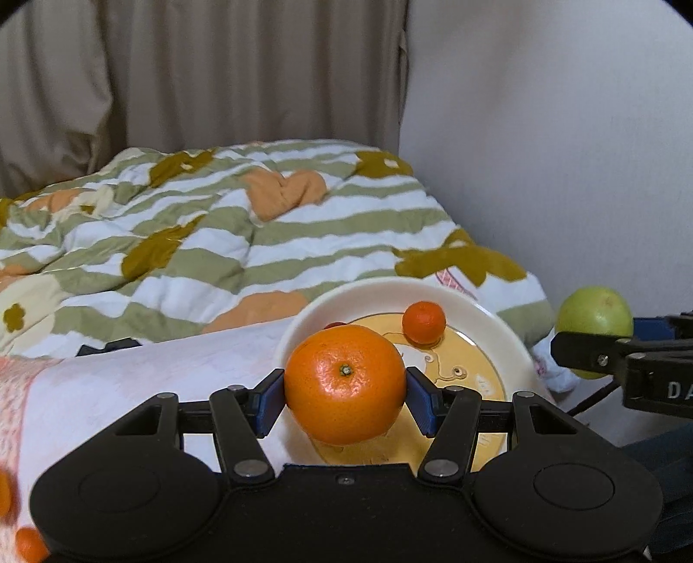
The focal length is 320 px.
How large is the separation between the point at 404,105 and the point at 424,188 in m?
0.505

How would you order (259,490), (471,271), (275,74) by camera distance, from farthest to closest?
(275,74), (471,271), (259,490)

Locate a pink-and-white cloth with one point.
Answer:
[152, 390]

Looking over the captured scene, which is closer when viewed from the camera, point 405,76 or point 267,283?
point 267,283

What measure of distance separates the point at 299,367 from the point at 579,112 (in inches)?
28.56

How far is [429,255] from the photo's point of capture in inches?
21.06

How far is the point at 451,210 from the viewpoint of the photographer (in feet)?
3.252

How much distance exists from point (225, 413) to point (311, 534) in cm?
5.3

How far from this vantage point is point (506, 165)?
712mm

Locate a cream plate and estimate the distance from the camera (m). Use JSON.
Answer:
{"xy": [482, 326], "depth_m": 0.264}

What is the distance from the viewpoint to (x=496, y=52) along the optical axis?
58.4 centimetres

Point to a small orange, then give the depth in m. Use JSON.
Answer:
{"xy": [423, 323], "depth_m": 0.253}

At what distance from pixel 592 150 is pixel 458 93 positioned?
0.480m

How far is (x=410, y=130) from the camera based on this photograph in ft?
3.562

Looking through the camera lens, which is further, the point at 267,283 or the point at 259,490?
the point at 267,283

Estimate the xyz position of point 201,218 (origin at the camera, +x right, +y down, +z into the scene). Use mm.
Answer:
(-332, -189, 671)

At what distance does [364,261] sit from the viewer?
549mm

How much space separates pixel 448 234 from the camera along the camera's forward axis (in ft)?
2.184

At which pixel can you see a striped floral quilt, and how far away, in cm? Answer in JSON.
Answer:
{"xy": [217, 234], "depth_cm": 58.9}

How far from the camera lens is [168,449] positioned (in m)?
0.061

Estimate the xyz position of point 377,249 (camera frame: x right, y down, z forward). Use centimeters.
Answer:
(5.8, -10.0, 61.3)
